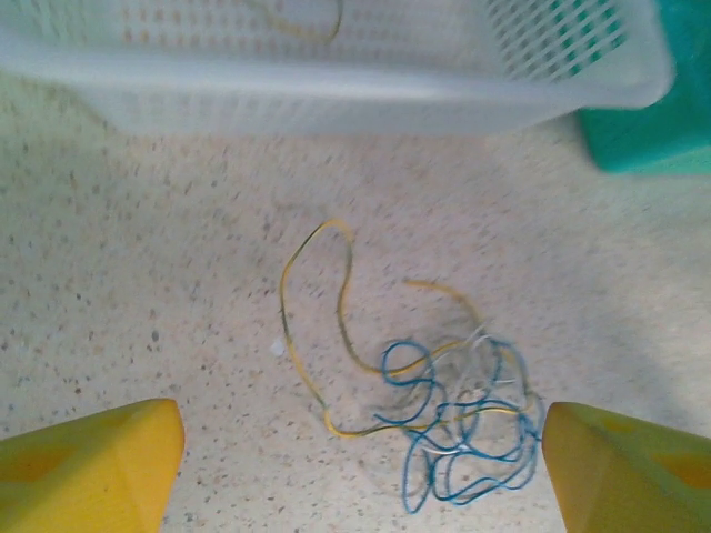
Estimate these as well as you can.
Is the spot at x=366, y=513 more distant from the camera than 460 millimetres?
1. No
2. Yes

1

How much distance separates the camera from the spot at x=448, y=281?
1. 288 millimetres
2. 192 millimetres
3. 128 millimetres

1

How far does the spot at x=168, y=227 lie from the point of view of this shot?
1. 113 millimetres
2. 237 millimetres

2

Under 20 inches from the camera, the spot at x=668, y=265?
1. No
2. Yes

2

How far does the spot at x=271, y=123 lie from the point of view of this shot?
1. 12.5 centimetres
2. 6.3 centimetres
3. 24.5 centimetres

3

